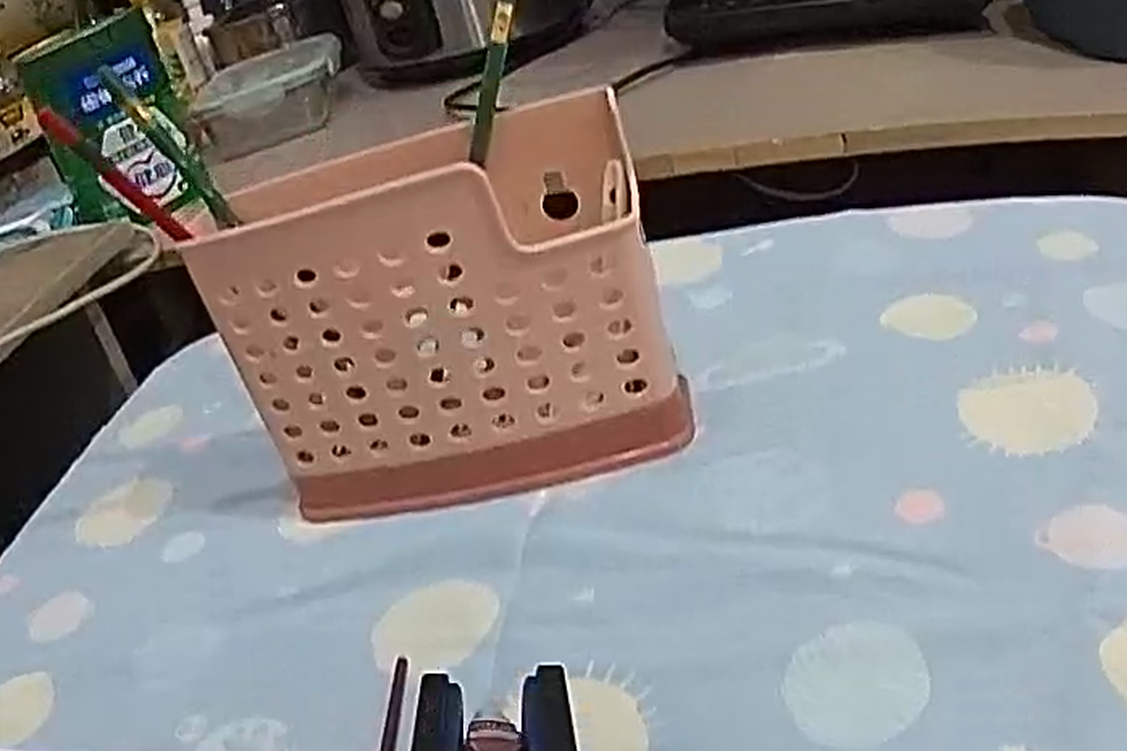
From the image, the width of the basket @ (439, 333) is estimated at 18 centimeters.
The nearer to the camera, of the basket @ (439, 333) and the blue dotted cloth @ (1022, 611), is the blue dotted cloth.
